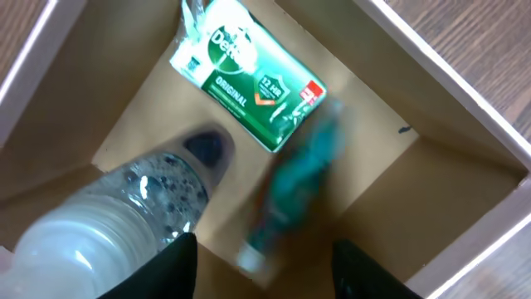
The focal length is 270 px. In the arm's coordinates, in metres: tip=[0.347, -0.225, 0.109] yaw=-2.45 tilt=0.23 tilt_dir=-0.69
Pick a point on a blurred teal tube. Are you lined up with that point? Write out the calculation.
Blurred teal tube: pixel (299, 179)
Spot straight below the gripper: (272, 160)
Offset right in the image: about 0.022 m
Offset up in the image: about -0.016 m
Image right, in the arm's axes = (cos(yaw), sin(yaw)) = (cos(-2.45), sin(-2.45)) = (-0.770, -0.638)
Image up, in the arm's axes = (-sin(yaw), cos(yaw)) = (0.638, -0.770)
Move = offset right * image right + offset up * image up = 0.022 * (-0.770, -0.638) + (-0.016) * (0.638, -0.770) = (-0.027, -0.002) m
New position = tip + move = (0.347, -0.225) + (-0.027, -0.002) = (0.320, -0.227) m
Length of the move = sqrt((-0.027)^2 + (-0.002)^2) = 0.027 m
Lined up (within 0.02 m)? 0.027 >= 0.02, so no
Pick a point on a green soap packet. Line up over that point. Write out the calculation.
Green soap packet: pixel (245, 75)
Spot straight below the gripper: (272, 160)
Offset right in the image: about -0.016 m
Offset up in the image: about 0.062 m
Image right, in the arm's axes = (cos(yaw), sin(yaw)) = (cos(-2.45), sin(-2.45)) = (-0.770, -0.638)
Image up, in the arm's axes = (-sin(yaw), cos(yaw)) = (0.638, -0.770)
Move = offset right * image right + offset up * image up = -0.016 * (-0.770, -0.638) + 0.062 * (0.638, -0.770) = (0.052, -0.038) m
New position = tip + move = (0.347, -0.225) + (0.052, -0.038) = (0.399, -0.263) m
Length of the move = sqrt(0.052^2 + (-0.038)^2) = 0.064 m
Lined up before the move (within 0.02 m)? 0.064 >= 0.02, so no
